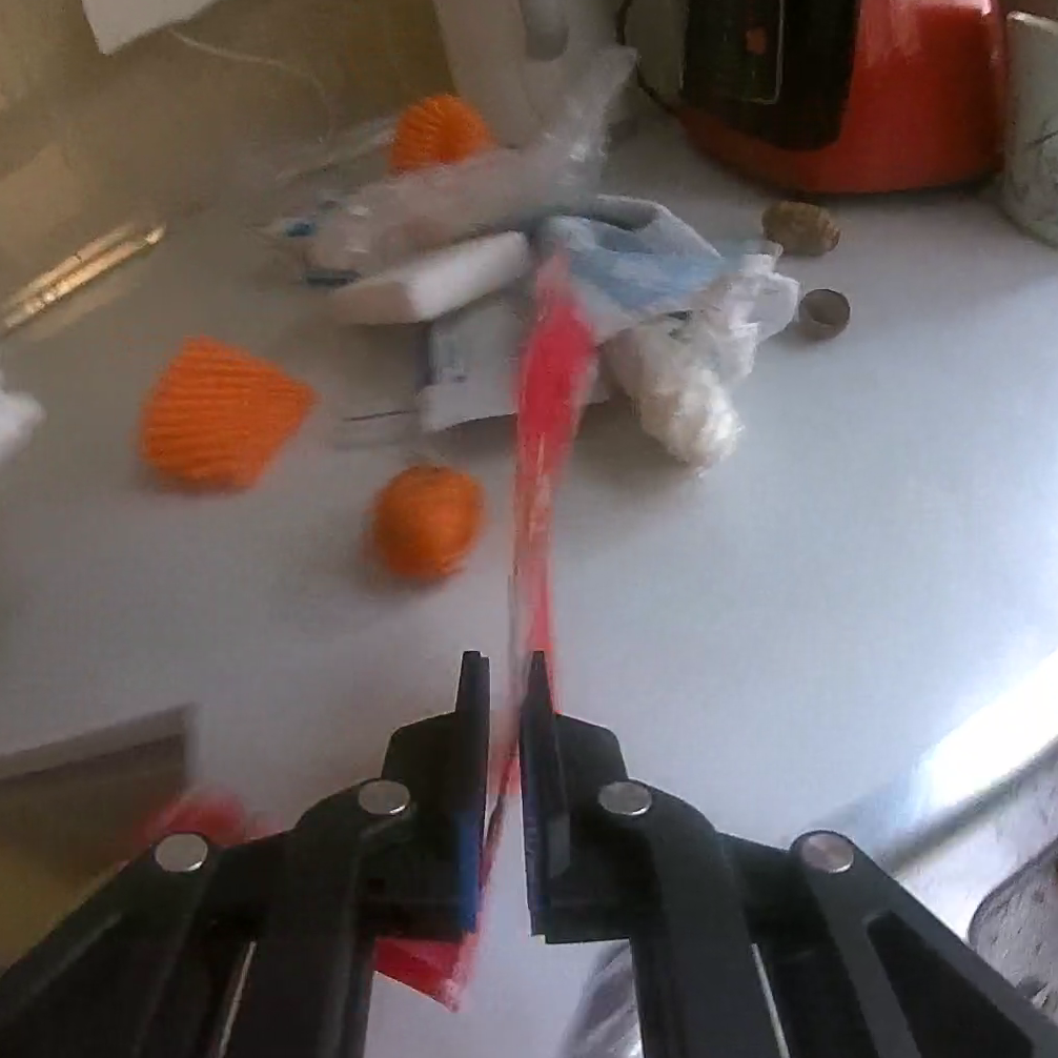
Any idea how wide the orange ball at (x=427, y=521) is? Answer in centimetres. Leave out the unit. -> 3.7
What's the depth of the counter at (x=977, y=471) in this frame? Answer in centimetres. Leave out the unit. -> 18.6
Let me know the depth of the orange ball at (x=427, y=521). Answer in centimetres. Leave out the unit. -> 19.4
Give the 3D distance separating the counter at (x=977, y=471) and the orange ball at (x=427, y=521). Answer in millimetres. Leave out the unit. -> 194
